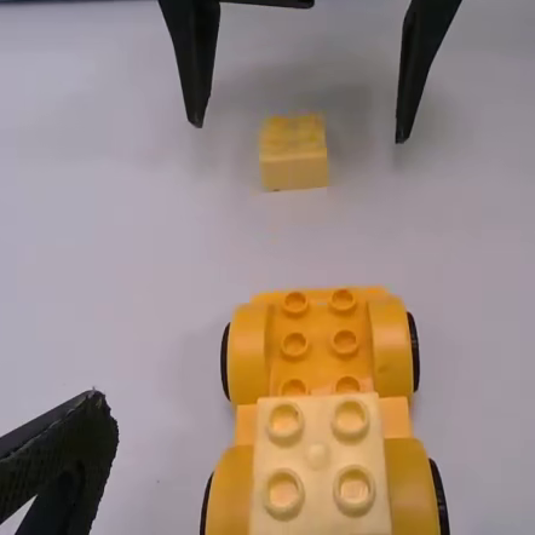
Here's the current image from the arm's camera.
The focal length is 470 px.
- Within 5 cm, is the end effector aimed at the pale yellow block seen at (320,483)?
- yes
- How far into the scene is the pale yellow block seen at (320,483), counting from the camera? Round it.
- 11 cm
